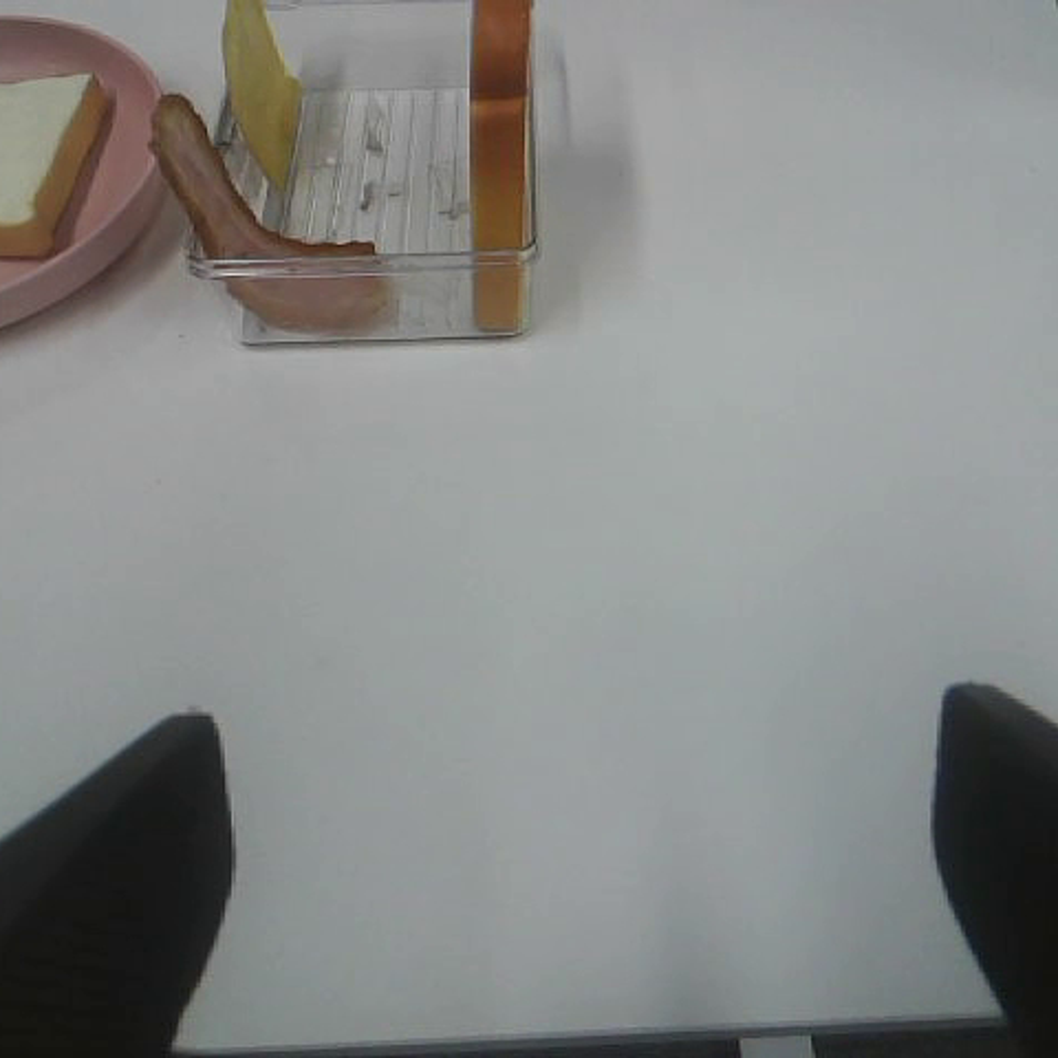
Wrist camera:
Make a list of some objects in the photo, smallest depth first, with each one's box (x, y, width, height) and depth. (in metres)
- white bread slice: [469, 0, 62, 333], 0.372 m
- yellow object: [223, 0, 79, 190], 0.503 m

